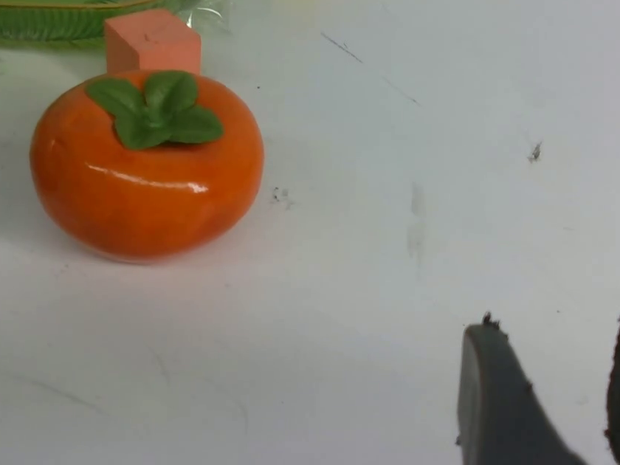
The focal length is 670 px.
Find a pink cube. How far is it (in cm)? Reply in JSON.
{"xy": [152, 43], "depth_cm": 33.0}
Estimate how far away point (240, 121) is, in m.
0.27
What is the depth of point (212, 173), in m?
0.24
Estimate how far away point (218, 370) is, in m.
0.24
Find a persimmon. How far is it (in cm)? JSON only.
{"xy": [148, 152], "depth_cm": 23.9}
